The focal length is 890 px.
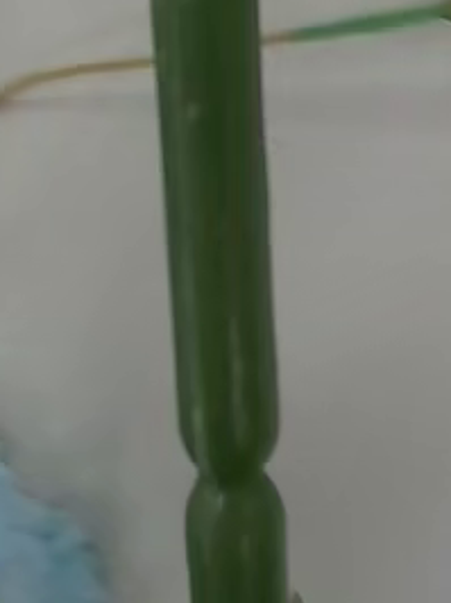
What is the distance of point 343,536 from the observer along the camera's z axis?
0.843 ft

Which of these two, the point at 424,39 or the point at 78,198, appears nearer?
the point at 424,39

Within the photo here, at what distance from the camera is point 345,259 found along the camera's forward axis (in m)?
0.257

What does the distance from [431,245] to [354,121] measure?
43mm

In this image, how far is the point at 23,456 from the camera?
1.007 ft

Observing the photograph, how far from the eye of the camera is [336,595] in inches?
10.14

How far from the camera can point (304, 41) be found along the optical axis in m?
0.262

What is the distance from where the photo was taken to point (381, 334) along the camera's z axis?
25.2 cm

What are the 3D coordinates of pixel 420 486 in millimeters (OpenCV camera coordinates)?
(54, 50, 247)

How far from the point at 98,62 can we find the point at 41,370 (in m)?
0.105

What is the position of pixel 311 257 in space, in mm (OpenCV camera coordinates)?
(25, -13, 261)

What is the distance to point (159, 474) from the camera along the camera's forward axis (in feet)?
0.929

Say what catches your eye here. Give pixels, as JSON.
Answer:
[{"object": "thick green stem", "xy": [218, 268]}]

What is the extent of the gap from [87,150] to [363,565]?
0.157 m

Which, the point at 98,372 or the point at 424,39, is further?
the point at 98,372

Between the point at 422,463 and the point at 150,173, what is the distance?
0.402 ft

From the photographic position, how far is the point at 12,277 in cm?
31.0
